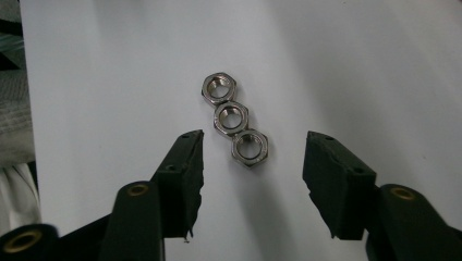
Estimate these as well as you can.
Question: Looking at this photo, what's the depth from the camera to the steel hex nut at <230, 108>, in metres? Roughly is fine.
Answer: 0.15 m

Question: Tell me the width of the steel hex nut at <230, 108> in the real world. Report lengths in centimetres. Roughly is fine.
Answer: 2 cm

